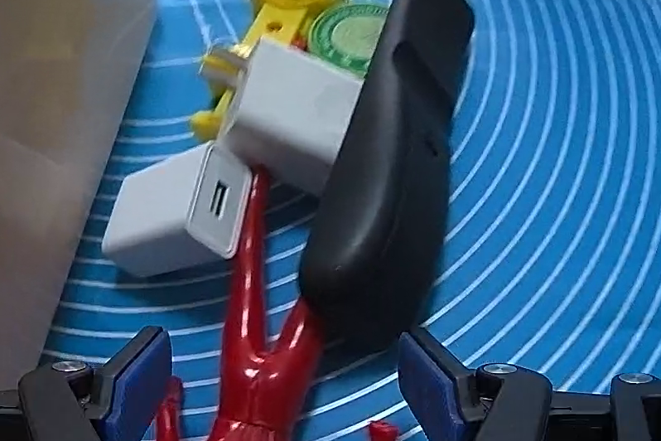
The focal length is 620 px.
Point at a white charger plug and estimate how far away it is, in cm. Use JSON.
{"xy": [175, 217], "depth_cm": 18.8}
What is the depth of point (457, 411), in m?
0.094
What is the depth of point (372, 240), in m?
0.179
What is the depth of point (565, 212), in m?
0.222
